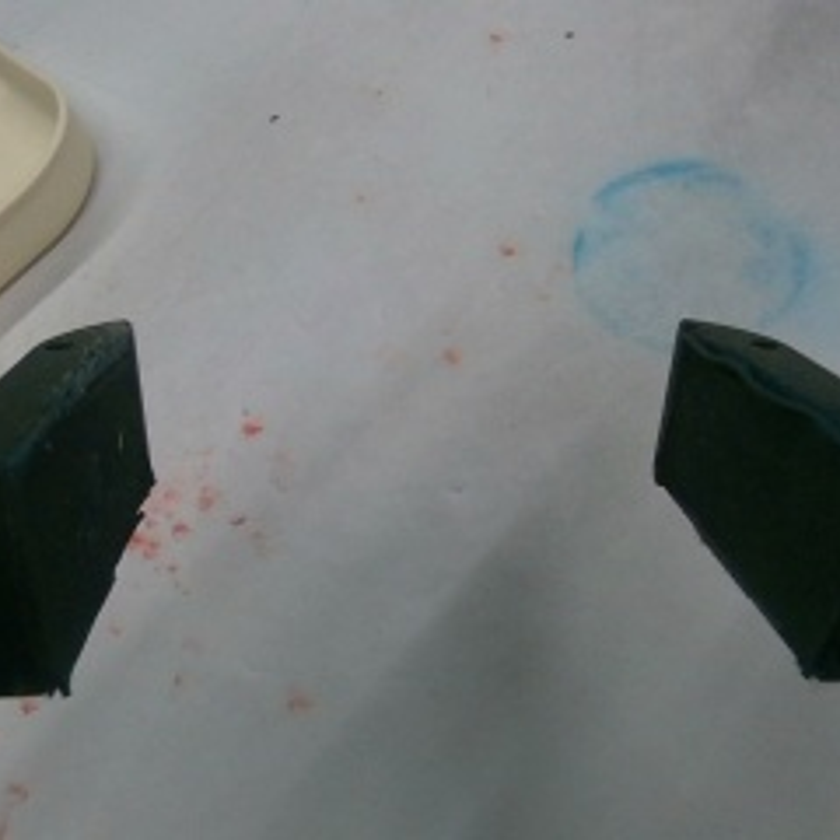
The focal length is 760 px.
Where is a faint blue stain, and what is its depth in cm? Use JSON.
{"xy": [691, 253], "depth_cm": 15.8}
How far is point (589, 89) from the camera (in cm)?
18.7
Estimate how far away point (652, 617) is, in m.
0.128
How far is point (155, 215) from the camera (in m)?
0.207
